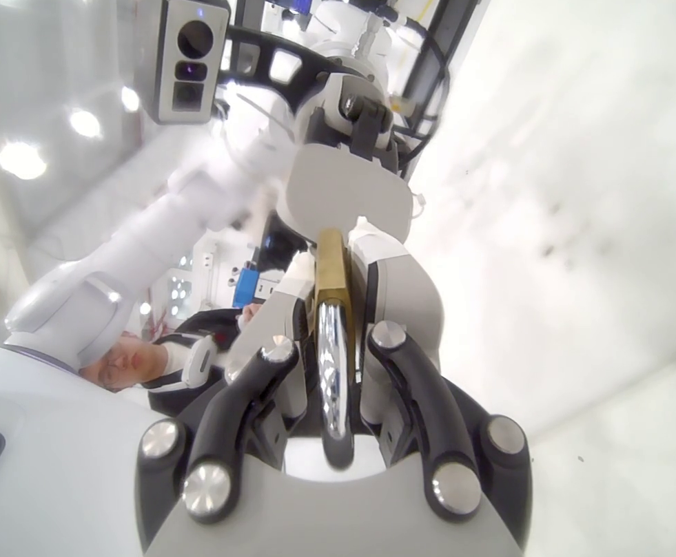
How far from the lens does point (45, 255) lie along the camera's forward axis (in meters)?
4.085

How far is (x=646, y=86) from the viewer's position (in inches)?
7.52

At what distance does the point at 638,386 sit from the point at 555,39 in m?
0.302

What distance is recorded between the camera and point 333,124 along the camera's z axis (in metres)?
0.164

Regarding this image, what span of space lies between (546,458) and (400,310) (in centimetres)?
20.6

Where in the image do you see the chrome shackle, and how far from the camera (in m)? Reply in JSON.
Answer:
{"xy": [334, 363], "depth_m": 0.089}

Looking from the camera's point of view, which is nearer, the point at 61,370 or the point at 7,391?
the point at 7,391

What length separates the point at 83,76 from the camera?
3.822 metres

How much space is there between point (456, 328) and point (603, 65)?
25.7cm

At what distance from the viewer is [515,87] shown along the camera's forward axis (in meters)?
0.329

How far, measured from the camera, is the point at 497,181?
0.333 m

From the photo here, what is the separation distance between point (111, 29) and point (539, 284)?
567.3cm

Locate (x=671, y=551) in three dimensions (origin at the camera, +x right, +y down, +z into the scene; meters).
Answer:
(0.157, 0.130, 0.138)

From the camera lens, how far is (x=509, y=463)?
0.067 metres

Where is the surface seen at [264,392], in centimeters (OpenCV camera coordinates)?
(-1.7, 2.6, 7.7)

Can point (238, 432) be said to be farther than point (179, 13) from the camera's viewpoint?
No

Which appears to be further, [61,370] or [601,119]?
[61,370]

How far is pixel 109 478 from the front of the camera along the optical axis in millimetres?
295
